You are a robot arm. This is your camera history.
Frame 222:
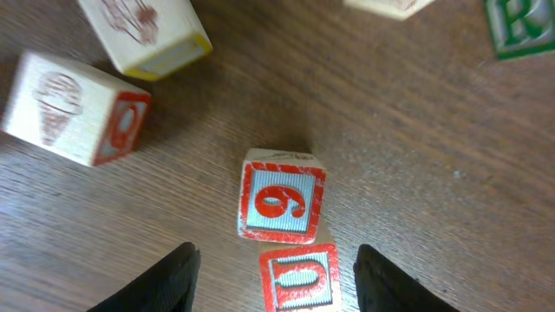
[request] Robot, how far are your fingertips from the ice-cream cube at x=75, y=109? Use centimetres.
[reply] approx. 8.4 centimetres
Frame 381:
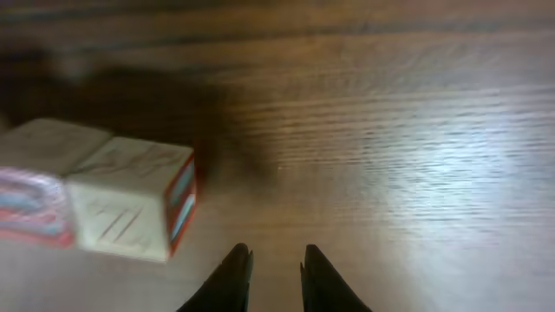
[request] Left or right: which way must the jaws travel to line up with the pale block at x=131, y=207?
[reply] left
